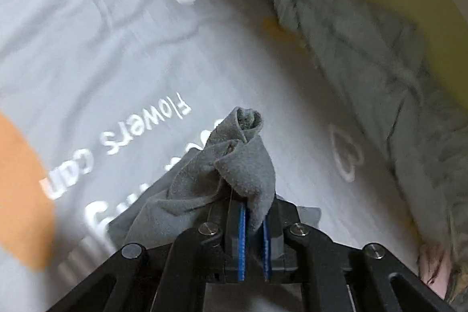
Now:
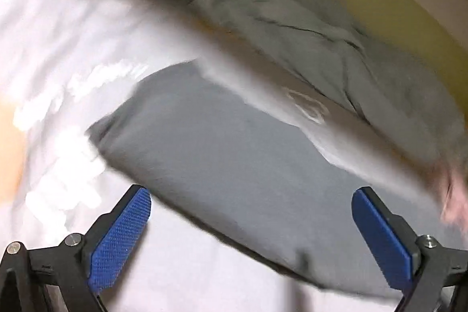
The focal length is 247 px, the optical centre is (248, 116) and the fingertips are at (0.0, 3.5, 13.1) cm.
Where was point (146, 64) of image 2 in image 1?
[194, 100]
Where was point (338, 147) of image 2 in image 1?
[353, 214]
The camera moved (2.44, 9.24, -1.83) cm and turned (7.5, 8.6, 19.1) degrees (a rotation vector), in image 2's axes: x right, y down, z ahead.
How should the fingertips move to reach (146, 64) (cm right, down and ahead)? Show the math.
Same point in image 1: (194, 100)
Lens distortion: small
Without the rotation = (194, 100) rotated by (-7.5, -8.6, -19.1) degrees = (157, 158)
Disparity in y = 158 - 64 = 94 px
Pixels from centre = 158 - 116 = 42 px
Depth = (focal length * move down - pixels from centre * move ahead) / disparity = (247 * 9.24 - 42 * (-1.83)) / 94 = (2282.28 - (-76.86)) / 94 = 2359.14 / 94 = 25.1 cm
Right of the camera ~ -11.2 cm
Down from the camera ~ -5.7 cm
From the fingertips = (right, down, depth) - fingertips = (-11.2, -5.7, 25.1) - (0.0, 3.5, 13.1) = (-11.2, -9.2, 12.0) cm
Between the fingers? no
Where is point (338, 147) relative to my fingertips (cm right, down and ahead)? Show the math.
Same point in image 1: (353, 214)
Lens distortion: too large to triangulate
Depth by eye ~ 35.9 cm
Right of the camera ~ 13.8 cm
Down from the camera ~ 4.7 cm
From the fingertips = (right, down, depth) - fingertips = (13.8, 4.7, 35.9) - (0.0, 3.5, 13.1) = (13.8, 1.2, 22.8) cm
Between the fingers? no
